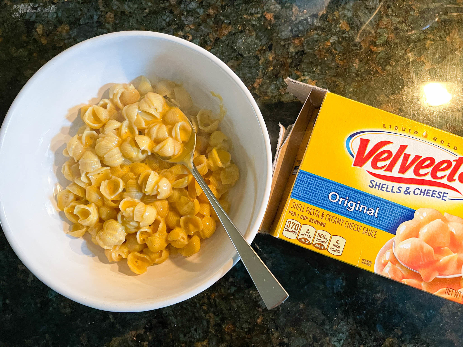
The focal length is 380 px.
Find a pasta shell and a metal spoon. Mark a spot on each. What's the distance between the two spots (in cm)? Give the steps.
Pasta shell: pixel (111, 234), depth ~ 26.9 cm
Metal spoon: pixel (237, 239), depth ~ 25.0 cm
Difference in the image plane ~ 8.8 cm
Depth difference = 26.9 - 25.0 = 1.9 cm
Total distance = sqrt(difference in the image plane**2 + depth difference**2) = sqrt(8.8**2 + 1.9**2) = 9.0 cm
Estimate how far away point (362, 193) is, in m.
0.281
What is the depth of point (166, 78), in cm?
29.7
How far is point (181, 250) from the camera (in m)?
0.280
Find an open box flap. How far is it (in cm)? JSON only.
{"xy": [290, 145], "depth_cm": 30.3}
